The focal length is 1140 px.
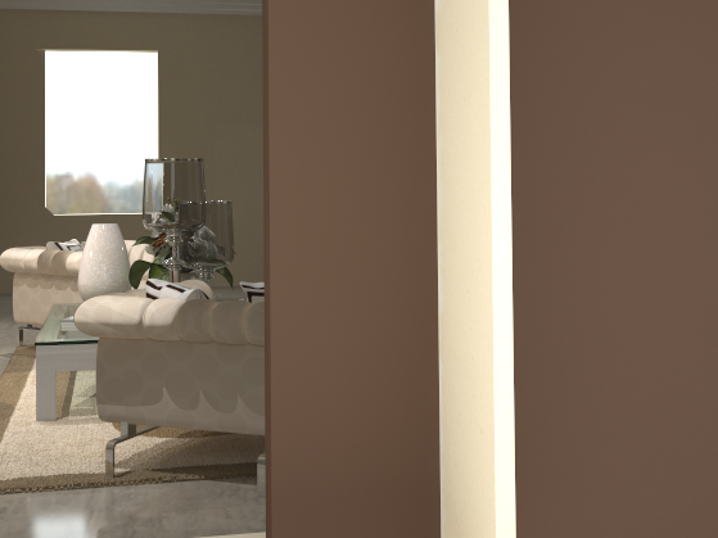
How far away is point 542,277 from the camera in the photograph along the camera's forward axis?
954mm

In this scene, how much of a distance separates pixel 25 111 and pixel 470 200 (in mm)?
8747

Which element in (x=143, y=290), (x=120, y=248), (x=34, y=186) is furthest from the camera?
(x=34, y=186)

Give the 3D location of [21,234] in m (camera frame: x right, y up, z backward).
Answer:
(-2.68, 0.28, -9.13)

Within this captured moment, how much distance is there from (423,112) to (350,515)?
33 centimetres

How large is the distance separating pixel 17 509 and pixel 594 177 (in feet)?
8.92

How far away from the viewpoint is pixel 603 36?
37.4 inches

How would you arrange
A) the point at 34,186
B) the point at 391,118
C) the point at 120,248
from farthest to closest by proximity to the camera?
the point at 34,186
the point at 120,248
the point at 391,118

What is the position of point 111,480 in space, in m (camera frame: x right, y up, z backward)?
(-0.75, -0.63, -3.54)

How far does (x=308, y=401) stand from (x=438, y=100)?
0.86 feet

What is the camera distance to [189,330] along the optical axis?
11.3 ft

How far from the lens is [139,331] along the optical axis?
3539 millimetres

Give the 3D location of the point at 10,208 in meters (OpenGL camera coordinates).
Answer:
(-2.76, 0.49, -9.10)

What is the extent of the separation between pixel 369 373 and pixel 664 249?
0.91 feet

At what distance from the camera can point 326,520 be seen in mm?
931

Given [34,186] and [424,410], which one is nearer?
[424,410]

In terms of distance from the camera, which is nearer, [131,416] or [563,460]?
[563,460]

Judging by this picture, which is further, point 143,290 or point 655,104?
point 143,290

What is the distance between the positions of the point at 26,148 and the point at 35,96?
1.37 feet

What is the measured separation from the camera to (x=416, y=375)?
0.94 metres

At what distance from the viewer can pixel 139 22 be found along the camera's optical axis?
9173 millimetres

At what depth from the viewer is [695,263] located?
98cm

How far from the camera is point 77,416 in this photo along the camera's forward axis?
4449mm
